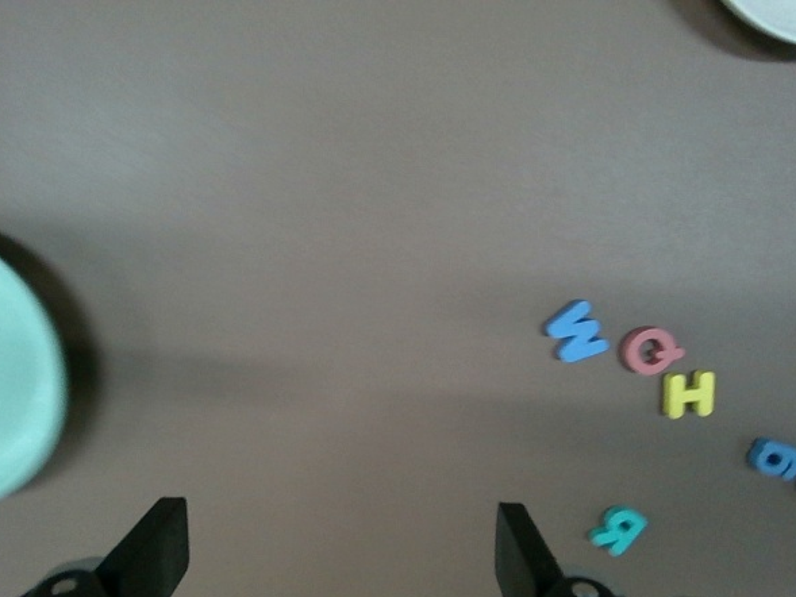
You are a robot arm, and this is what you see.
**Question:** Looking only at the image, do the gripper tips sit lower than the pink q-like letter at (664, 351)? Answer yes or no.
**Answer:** yes

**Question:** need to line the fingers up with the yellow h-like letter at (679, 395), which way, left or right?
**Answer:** right

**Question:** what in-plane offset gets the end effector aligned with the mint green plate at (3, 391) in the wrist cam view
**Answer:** 245 millimeters left, 4 millimeters up

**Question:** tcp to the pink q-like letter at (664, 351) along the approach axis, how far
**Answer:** 195 millimeters

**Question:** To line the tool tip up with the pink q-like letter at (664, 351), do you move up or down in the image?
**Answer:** up

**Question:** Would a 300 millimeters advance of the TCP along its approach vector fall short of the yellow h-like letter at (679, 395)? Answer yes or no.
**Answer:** no

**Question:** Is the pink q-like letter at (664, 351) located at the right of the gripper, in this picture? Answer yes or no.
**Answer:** yes

